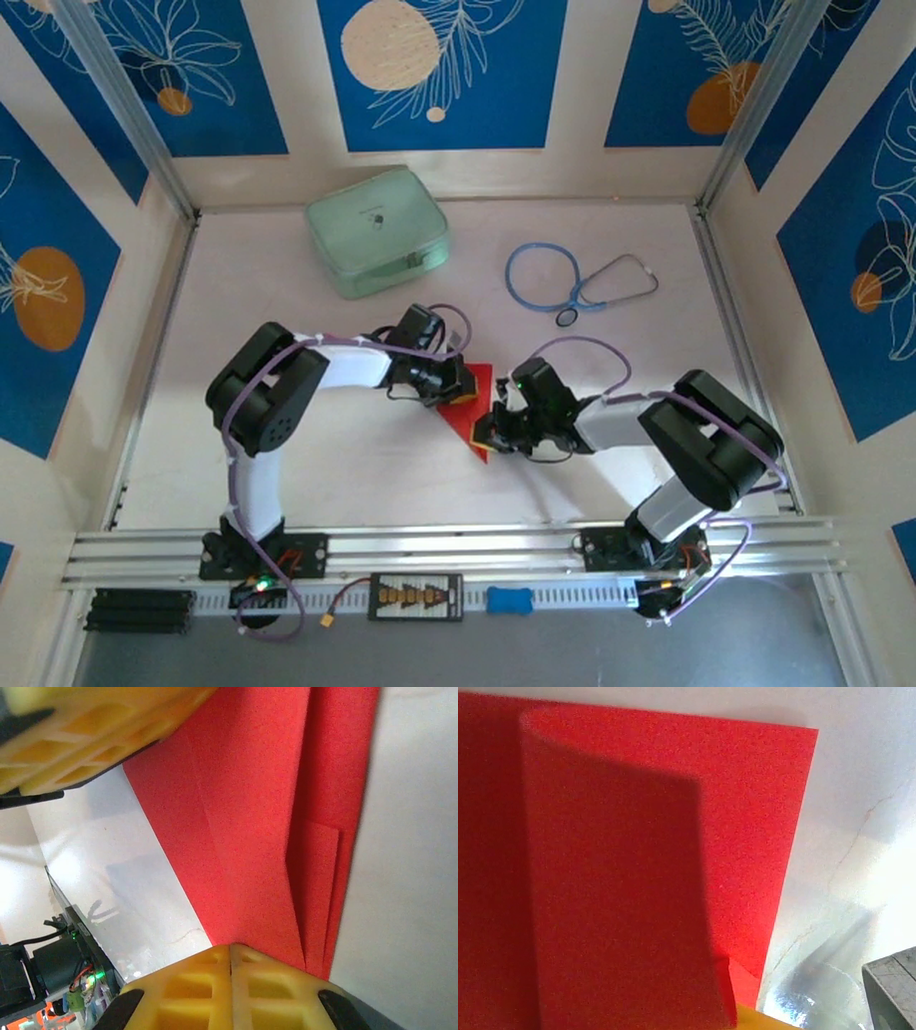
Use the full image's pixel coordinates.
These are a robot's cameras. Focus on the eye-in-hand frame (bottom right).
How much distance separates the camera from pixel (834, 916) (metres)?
About 0.147 metres.

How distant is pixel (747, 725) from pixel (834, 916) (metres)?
About 0.098 metres.

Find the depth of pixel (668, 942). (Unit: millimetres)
About 74 millimetres.

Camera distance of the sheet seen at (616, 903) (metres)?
About 0.064 metres.

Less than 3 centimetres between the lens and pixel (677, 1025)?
No.

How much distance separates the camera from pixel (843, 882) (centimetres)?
About 14.1 centimetres.

